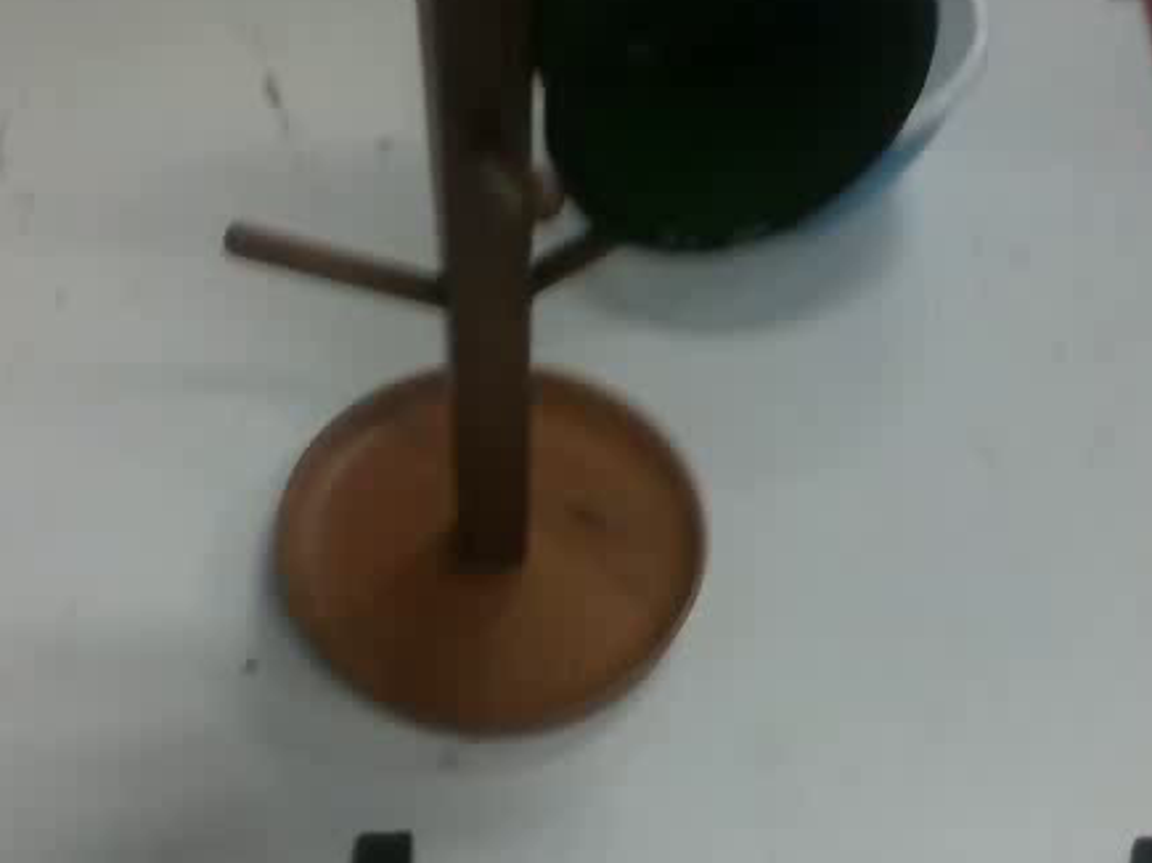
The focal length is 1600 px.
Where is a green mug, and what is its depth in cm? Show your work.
Position in the image: (729, 86)
Edge pixels: (546, 95), (922, 95)
Apparent size = 922 - 546 = 376 px
Real size ≈ 8.7 cm
Distance = focal length · real size / apparent size = 1600 · 8.7 / 376 = 37.0 cm
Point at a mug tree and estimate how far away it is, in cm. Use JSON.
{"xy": [488, 509], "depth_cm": 52.6}
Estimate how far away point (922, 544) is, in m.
0.563
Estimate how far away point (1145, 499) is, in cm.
57.0
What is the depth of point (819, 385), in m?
0.603
